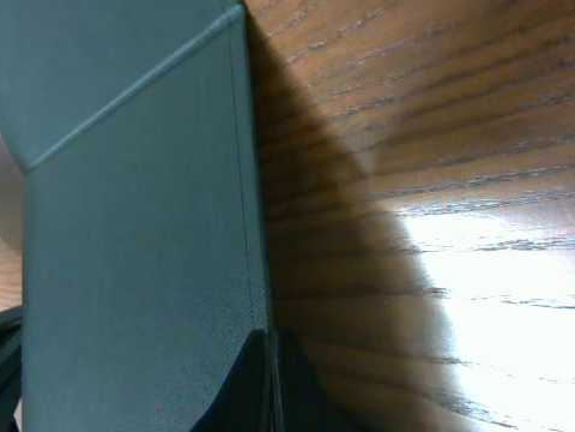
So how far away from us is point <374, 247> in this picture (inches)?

5 inches

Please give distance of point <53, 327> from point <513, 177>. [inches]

9 inches

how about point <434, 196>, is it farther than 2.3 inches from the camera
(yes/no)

yes

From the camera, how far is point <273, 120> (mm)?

123 millimetres

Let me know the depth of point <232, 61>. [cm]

12 centimetres

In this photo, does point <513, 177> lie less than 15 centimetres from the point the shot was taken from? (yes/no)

yes

